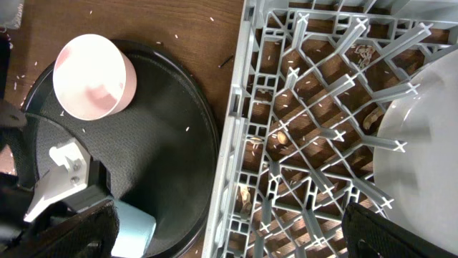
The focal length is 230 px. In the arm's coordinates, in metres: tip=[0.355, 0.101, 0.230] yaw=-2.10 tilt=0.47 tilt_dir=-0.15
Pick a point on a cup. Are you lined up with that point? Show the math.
Cup: at (94, 76)
Spot straight below the gripper: (259, 155)
Gap right in the picture ≈ -0.256 m
Gap up in the picture ≈ 0.117 m
Picture right, in the arm's axes = (cos(yaw), sin(yaw)) = (cos(-2.10), sin(-2.10)) = (-0.505, -0.863)
Picture up, in the arm's axes = (-sin(yaw), cos(yaw)) = (0.863, -0.505)
Move = gap right × picture right + gap up × picture up = -0.256 × (-0.505, -0.863) + 0.117 × (0.863, -0.505) = (0.230, 0.162) m
Goal = tip + move = (0.355, 0.101) + (0.230, 0.162) = (0.585, 0.263) m
Distance to move = √(0.230² + 0.162²) = 0.281 m
Lined up (within 0.02 m)? 0.281 ≥ 0.02, so no
